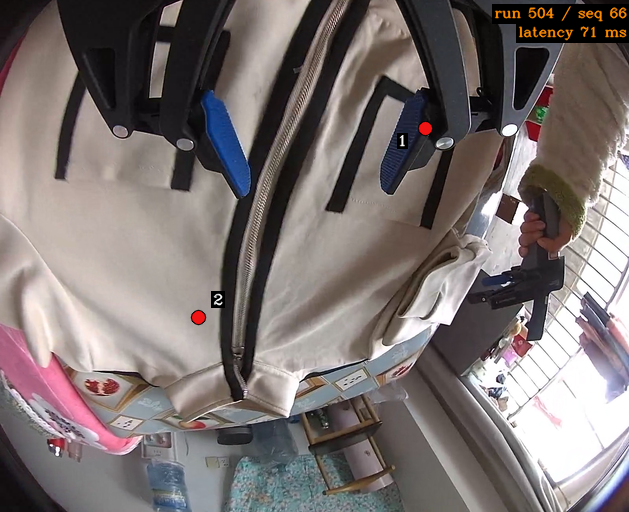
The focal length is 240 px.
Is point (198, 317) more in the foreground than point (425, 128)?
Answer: nope
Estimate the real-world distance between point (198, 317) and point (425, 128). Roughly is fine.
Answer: 242mm
